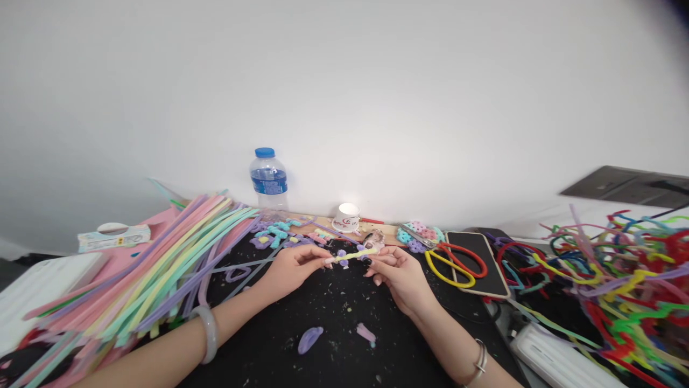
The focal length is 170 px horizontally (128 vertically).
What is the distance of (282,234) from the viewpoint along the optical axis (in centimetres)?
37.0

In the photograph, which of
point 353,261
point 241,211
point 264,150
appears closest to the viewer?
point 264,150

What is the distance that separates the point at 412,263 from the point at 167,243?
0.404 metres

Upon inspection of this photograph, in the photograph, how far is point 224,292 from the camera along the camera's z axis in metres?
0.269

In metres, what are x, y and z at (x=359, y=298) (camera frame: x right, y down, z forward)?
(0.026, 0.232, 0.284)

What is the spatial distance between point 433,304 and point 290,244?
27.3 centimetres

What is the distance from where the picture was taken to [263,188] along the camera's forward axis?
0.329m

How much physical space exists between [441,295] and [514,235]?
11.94 inches

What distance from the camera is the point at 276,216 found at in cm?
43.9

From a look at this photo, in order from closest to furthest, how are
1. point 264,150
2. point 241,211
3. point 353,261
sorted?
point 264,150, point 353,261, point 241,211

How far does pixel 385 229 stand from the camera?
1.460ft

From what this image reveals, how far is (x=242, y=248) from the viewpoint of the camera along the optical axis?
1.116ft

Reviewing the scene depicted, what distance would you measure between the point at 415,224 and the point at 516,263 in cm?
21.8

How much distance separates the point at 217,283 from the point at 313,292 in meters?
0.160

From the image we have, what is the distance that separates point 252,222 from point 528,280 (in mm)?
593

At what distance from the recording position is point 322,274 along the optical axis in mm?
313

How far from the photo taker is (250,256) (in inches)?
12.89

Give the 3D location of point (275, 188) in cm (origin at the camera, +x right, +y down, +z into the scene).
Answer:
(-13.5, -1.4, 33.3)

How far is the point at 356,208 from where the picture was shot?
398 millimetres

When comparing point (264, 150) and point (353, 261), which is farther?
point (353, 261)

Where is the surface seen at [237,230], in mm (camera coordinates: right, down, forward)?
(-237, 105, 377)

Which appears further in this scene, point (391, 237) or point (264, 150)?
point (391, 237)
